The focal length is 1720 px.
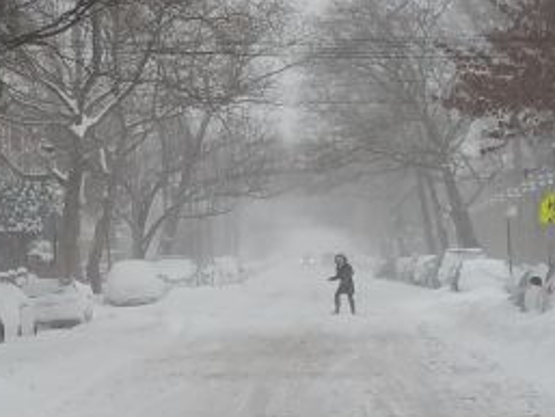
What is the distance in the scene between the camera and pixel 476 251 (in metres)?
59.4

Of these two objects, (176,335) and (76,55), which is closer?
(176,335)

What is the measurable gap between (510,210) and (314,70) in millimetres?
15409

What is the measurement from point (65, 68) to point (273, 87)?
6.56 metres

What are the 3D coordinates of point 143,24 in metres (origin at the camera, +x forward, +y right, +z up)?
(39.22, -3.05, 4.19)

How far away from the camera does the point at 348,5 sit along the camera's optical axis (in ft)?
208

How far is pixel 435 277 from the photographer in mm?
64226

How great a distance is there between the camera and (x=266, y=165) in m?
71.0

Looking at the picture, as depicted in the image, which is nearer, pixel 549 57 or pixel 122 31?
pixel 549 57

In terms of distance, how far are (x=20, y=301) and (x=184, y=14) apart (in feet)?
25.5

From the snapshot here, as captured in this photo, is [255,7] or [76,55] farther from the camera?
[76,55]

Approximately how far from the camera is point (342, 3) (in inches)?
2511

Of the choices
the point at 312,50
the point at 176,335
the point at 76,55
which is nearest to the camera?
the point at 176,335

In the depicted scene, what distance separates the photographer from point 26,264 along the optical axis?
70411 mm

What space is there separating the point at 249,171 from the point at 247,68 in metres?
17.9

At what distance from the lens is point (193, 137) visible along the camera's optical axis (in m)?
71.1

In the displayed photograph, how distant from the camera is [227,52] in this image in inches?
1423

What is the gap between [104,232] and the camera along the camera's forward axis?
6044 centimetres

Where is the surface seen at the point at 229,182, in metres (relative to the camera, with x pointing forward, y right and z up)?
(71.00, -1.96, 1.07)

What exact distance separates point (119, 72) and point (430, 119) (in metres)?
21.2

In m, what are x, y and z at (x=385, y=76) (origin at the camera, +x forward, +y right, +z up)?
(66.83, 4.16, 5.08)

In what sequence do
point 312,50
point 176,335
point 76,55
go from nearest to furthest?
point 176,335
point 76,55
point 312,50

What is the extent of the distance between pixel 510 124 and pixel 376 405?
924 inches
